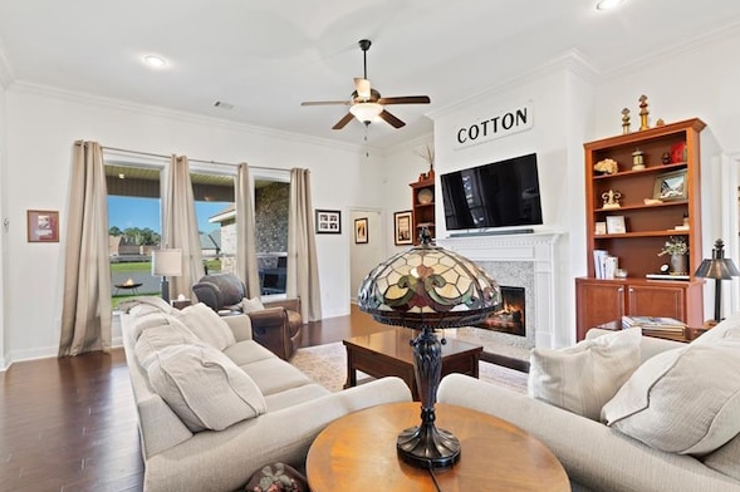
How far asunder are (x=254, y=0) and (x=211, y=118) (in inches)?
116

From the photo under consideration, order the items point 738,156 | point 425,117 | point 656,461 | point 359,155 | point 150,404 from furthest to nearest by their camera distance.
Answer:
point 359,155, point 425,117, point 738,156, point 150,404, point 656,461

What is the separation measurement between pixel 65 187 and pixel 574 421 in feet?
18.6

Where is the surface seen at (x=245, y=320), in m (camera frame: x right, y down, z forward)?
(-1.10, 0.66, 3.32)

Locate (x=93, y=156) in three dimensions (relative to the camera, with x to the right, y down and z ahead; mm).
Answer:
(-3427, -1109, 4663)

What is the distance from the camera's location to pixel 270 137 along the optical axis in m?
6.32

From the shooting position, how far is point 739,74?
11.9ft

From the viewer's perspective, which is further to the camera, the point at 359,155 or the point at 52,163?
the point at 359,155

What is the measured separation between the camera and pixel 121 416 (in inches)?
109

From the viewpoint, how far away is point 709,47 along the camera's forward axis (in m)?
3.79

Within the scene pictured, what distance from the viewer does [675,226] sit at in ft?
12.9

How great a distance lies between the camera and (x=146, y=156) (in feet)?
16.9

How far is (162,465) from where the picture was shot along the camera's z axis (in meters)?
1.10

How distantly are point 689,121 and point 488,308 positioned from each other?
3.85 m

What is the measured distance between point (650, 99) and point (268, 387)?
187 inches

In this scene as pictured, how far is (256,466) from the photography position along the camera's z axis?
122 cm

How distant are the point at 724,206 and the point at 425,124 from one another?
3.88 metres

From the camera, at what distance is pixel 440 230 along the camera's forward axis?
5674 mm

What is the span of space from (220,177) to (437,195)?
3371mm

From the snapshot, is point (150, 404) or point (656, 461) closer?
point (656, 461)

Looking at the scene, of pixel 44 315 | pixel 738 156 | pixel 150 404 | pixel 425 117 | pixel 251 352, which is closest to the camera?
pixel 150 404

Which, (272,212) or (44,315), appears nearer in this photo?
(44,315)

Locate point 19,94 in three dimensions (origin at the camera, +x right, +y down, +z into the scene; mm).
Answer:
(-4046, -1743, 4334)
